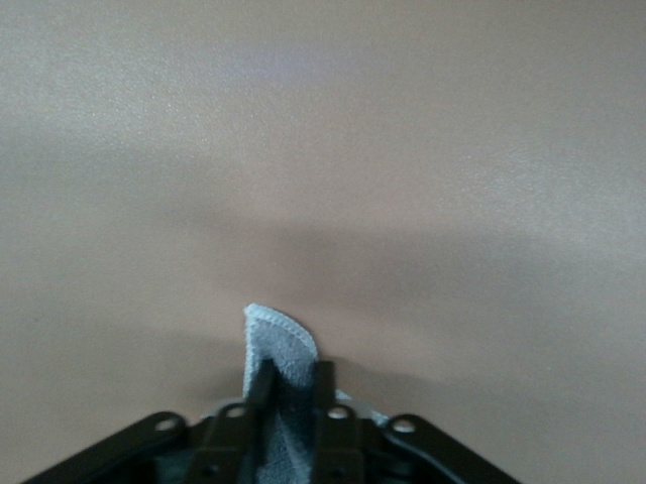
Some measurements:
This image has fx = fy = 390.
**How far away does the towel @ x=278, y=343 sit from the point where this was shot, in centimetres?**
Roughly 15.3 centimetres from the viewpoint.

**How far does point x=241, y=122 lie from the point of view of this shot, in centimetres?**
It's roughly 14.5 centimetres from the lens.

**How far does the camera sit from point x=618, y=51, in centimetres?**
It's about 14.6 centimetres away.

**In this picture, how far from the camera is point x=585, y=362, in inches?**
Approximately 6.4 inches.

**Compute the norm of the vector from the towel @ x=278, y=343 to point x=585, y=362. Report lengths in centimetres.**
It's about 13.0 centimetres.

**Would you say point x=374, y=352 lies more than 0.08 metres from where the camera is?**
Yep

